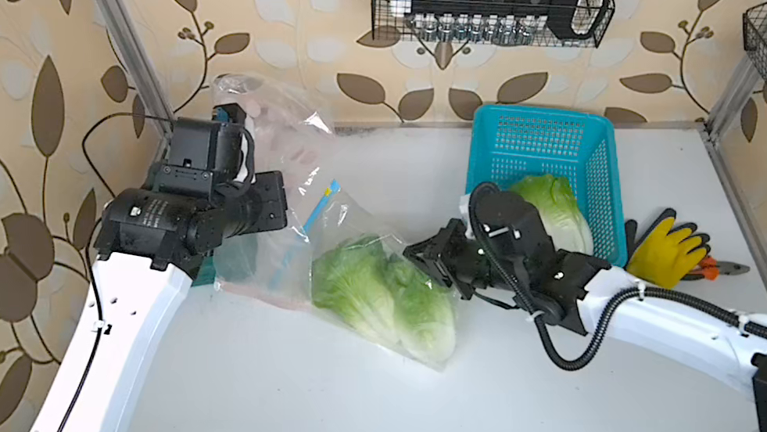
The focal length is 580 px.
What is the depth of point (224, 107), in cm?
64.7
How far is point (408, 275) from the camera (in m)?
0.825
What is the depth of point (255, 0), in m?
1.043
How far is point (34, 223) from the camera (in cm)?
86.3
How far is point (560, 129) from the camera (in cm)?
113.0
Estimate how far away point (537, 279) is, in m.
0.657
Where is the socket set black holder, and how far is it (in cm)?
(575, 0), 85.3 cm
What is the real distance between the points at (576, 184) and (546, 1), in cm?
40.4
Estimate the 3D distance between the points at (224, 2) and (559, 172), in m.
0.717
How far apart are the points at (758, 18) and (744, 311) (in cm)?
47.6
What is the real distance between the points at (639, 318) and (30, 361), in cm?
83.9
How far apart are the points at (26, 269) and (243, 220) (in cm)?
45.5
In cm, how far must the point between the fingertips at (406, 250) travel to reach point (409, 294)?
6.2
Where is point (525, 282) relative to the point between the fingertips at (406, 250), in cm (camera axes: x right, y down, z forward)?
13.3, 1.5, -17.4
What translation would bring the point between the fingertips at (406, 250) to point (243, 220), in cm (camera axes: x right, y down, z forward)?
-16.7, -5.8, -22.5
